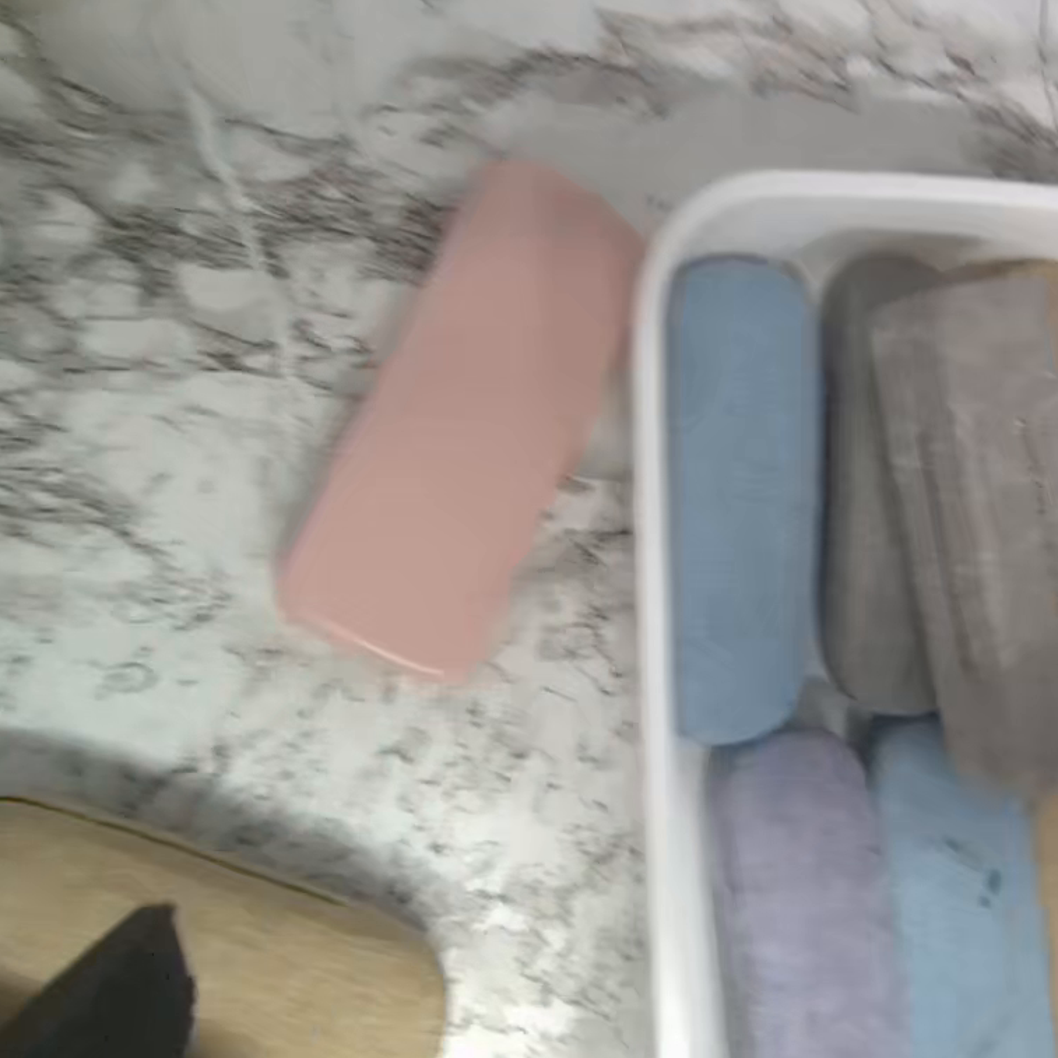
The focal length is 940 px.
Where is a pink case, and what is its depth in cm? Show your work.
Position in the image: (454, 459)
Edge pixels: (368, 649), (577, 184)
Size in pixels = √((577 - 368)² + (649 - 184)²) = 510 px
Actual size ≈ 15.6 cm
Depth = focal length × actual size / size in pixels = 940 × 15.6 / 510 = 28.8 cm
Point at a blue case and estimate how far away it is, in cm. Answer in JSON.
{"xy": [744, 348], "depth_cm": 31.5}
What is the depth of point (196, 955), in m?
0.259
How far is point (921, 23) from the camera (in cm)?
40.4
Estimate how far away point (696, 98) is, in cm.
37.0
